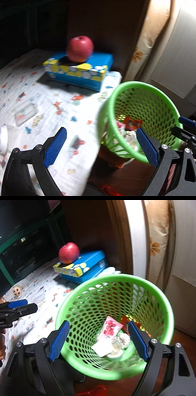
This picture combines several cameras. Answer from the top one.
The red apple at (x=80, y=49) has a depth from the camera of 9.2 inches.
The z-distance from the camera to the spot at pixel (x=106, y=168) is 24.0 inches.
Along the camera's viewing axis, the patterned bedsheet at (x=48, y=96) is 11.3 inches out.
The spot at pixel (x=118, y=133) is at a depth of 6.9 inches.
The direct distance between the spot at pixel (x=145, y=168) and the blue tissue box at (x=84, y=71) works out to 37.5 inches.
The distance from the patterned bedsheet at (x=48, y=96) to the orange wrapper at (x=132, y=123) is 15.1 inches.
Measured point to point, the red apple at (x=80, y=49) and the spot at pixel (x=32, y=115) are 9.6 inches apart.
